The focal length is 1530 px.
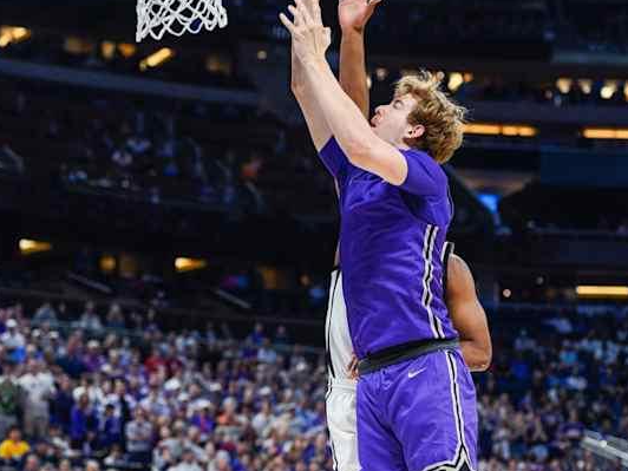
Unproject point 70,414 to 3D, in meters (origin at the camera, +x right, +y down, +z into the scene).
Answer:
(-3.06, 2.26, 19.35)

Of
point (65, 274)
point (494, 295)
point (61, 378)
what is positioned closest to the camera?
point (61, 378)

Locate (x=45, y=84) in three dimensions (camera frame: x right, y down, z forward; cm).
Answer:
(-672, -378, 3850)

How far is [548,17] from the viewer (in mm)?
46716

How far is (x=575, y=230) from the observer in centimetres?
4246

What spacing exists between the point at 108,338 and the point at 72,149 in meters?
11.9

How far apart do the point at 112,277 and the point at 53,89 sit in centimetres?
565

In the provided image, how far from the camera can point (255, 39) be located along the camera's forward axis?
141 ft

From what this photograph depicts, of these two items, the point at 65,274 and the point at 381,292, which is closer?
the point at 381,292

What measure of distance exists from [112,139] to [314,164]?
5.36m

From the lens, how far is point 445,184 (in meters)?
4.70

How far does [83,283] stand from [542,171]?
15.7 metres

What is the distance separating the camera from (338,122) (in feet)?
14.6

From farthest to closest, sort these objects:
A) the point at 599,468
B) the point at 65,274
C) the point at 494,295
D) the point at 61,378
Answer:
1. the point at 494,295
2. the point at 65,274
3. the point at 599,468
4. the point at 61,378

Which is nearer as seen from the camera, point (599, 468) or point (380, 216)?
point (380, 216)

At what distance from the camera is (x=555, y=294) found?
4288 cm

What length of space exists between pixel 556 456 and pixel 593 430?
3.58 metres

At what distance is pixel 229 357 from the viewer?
27378mm

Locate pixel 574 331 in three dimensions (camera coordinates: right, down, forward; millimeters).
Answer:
(6301, 2315, 37072)

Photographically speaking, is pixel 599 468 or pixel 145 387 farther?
pixel 599 468

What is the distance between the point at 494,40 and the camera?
45.0m

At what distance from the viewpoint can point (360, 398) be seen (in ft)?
15.4

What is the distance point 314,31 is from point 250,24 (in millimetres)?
37803
